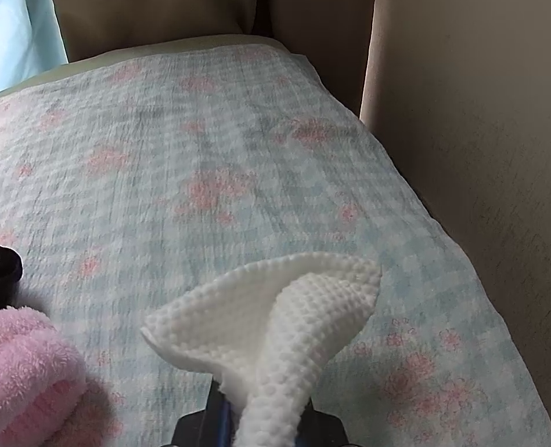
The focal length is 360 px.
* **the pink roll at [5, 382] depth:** 95 mm
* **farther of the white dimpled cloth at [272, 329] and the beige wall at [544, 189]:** the beige wall
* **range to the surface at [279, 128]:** 289 mm
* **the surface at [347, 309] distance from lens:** 113 mm
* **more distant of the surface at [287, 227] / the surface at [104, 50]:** the surface at [104, 50]
